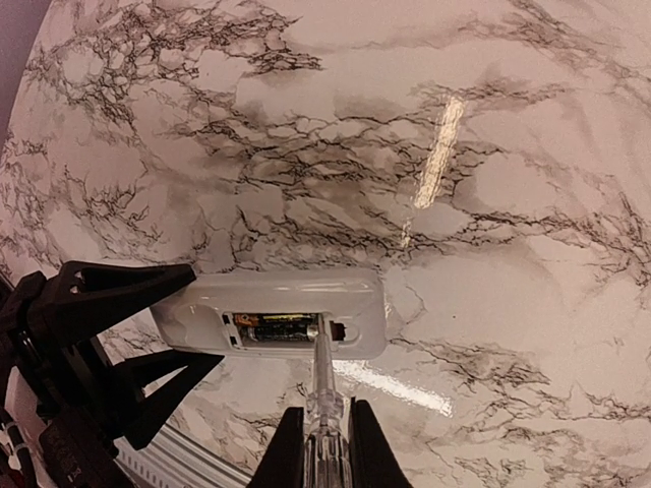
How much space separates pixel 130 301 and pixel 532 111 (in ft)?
0.93

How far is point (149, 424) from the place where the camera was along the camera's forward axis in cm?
15.9

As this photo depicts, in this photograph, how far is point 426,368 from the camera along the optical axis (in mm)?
247

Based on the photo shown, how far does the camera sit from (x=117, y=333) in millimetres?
339

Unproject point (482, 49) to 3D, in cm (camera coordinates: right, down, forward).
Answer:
(12.6, -14.7, 22.0)

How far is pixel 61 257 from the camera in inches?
14.45

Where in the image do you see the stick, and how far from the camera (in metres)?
[322, 379], 0.114 metres

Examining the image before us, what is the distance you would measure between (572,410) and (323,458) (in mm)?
264

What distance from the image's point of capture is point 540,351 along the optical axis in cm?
22.0

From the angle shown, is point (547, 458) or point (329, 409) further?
point (547, 458)

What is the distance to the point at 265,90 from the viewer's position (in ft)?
0.89

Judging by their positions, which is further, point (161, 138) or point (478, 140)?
point (161, 138)

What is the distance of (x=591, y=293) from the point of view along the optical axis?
0.21m

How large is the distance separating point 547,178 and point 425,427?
21.4 cm

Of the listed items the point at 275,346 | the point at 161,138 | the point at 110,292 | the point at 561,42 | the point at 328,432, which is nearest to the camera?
the point at 328,432

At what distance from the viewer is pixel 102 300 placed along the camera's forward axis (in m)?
0.14

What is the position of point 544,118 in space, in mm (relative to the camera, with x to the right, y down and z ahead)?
(168, -91, 211)

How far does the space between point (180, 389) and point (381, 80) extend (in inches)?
9.88
